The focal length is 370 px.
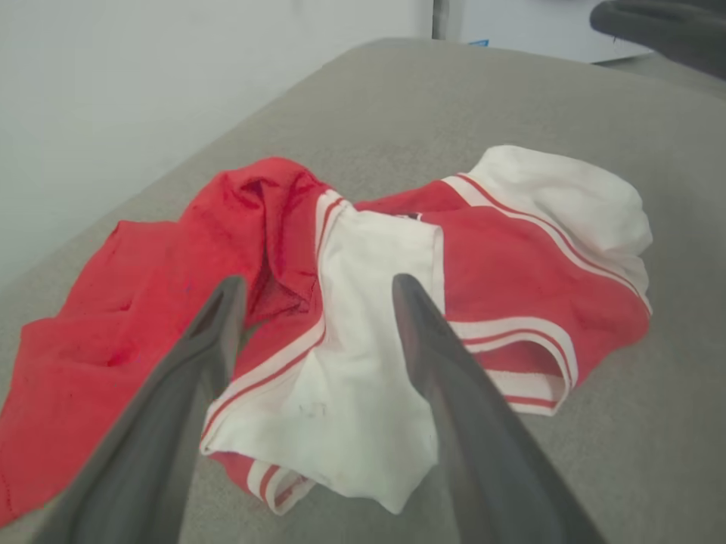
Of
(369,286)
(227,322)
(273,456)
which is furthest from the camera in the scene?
(369,286)

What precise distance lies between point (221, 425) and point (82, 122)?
47.9 cm

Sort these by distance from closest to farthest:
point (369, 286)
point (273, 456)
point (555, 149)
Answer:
point (273, 456), point (369, 286), point (555, 149)

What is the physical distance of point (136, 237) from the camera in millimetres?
271

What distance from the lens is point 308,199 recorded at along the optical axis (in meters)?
0.207

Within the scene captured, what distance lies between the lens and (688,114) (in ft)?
1.235

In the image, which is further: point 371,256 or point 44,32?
point 44,32

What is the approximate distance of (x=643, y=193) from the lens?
12.05 inches

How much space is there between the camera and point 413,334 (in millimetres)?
88

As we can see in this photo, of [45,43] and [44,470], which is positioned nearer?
[44,470]

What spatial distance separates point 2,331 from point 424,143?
376 mm

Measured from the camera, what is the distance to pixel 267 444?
163mm

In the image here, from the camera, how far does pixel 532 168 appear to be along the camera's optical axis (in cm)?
27.8

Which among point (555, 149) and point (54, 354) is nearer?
point (54, 354)

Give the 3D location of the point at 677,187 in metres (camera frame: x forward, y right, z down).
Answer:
(0.311, 0.257, -0.069)

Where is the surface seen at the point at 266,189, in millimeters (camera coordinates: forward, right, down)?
(198, -53, -46)

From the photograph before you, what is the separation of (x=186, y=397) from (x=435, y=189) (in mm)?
256

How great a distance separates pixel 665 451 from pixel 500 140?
266 millimetres

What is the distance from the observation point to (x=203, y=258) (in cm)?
20.1

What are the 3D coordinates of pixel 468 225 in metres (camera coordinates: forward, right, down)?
(0.244, 0.068, -0.030)

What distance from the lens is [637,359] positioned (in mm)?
222

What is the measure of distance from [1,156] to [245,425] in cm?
47.6

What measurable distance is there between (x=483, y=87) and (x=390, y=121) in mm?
130
